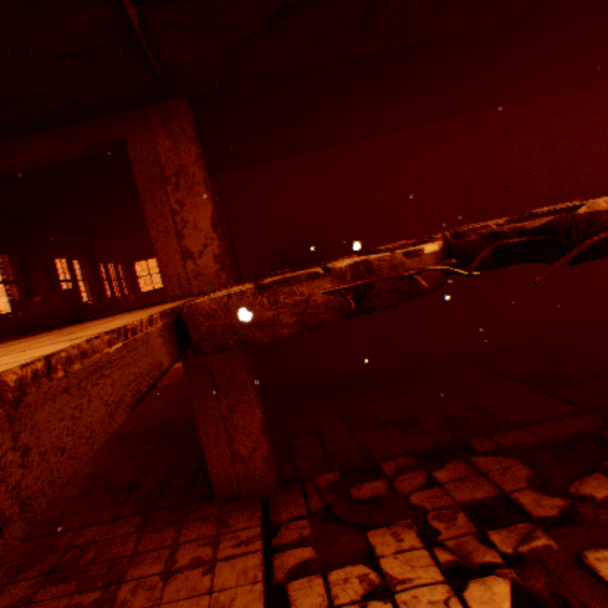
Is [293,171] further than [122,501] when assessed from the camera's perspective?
Yes

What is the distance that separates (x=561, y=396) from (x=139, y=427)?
9.21 metres

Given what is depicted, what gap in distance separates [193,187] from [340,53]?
2.65 metres

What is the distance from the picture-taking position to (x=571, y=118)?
12243mm

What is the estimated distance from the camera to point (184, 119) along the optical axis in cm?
640

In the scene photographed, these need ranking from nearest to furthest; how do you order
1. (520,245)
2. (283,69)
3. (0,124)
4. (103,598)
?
(520,245)
(103,598)
(0,124)
(283,69)

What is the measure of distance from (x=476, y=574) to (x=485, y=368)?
6.48 meters

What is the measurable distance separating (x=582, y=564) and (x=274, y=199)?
9206mm

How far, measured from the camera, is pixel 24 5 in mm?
3688

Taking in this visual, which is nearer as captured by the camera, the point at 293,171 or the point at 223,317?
the point at 223,317

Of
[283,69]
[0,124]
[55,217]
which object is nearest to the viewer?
[0,124]

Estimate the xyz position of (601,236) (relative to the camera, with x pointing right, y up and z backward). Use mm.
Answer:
(1572, 358, -2711)

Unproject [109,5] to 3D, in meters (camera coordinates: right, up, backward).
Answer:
(-1.71, 2.60, -4.01)

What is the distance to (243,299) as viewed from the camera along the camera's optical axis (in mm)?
3188

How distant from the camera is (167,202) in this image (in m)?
6.43

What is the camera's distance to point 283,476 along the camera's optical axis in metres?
7.17

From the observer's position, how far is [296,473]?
23.6 feet

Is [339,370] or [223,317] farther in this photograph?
[339,370]

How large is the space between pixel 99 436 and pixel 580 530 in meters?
5.15

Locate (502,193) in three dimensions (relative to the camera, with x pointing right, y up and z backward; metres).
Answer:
(4.78, 2.68, -12.17)

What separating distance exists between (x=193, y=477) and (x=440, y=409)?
14.8ft

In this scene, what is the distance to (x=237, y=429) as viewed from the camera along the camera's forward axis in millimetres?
6727

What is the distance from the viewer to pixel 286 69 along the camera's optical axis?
6.48 meters
